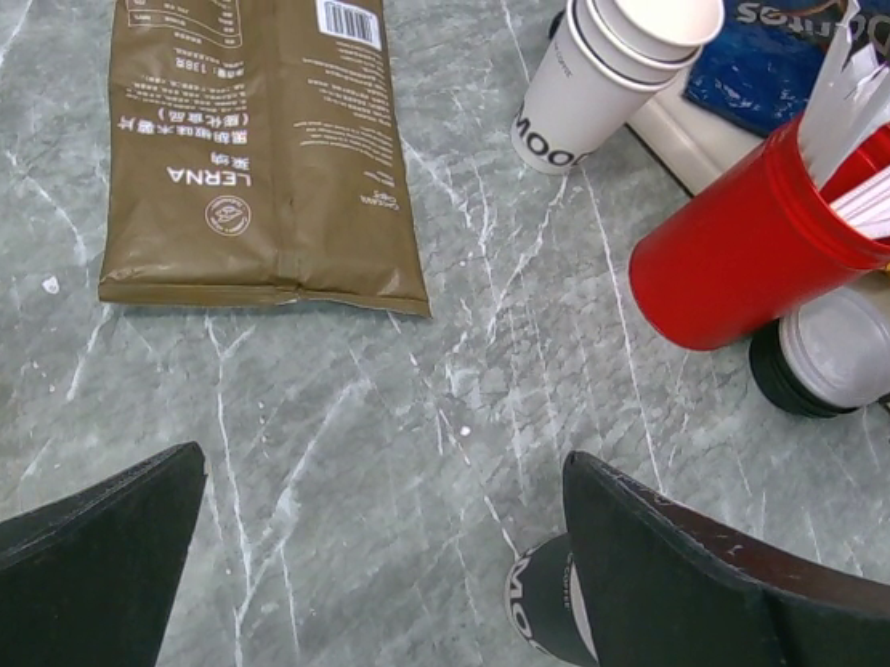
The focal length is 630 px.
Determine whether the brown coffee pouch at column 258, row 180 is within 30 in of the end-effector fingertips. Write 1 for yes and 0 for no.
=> 1
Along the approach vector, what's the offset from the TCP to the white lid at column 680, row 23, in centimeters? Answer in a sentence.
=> The gripper's remaining advance to be level with the white lid at column 680, row 23 is 31.8 cm.
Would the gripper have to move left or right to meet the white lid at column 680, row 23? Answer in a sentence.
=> For alignment with the white lid at column 680, row 23, the direction of travel is right.
